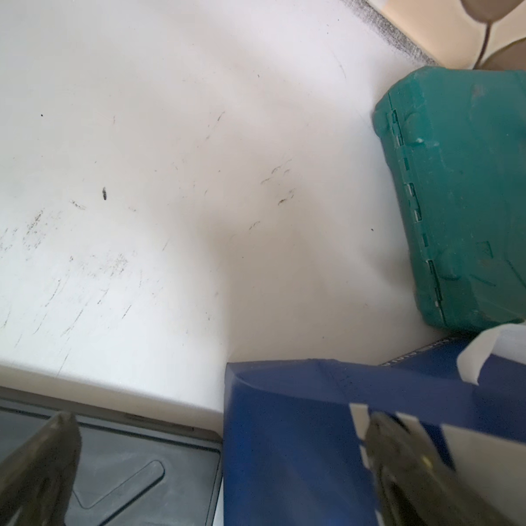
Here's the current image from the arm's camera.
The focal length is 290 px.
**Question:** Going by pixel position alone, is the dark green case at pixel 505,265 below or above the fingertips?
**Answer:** above

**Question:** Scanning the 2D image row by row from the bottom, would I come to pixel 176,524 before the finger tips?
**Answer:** yes

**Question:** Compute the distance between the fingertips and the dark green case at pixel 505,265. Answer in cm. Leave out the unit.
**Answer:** 31.5

